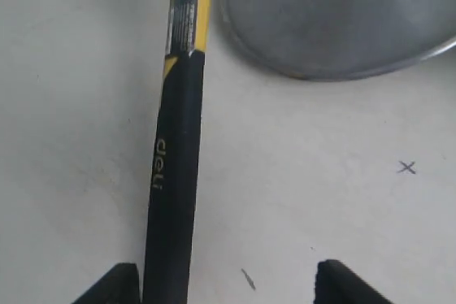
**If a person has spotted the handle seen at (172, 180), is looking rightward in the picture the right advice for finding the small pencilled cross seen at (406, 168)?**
yes

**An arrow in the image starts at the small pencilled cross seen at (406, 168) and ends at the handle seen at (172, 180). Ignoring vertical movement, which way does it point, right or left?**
left

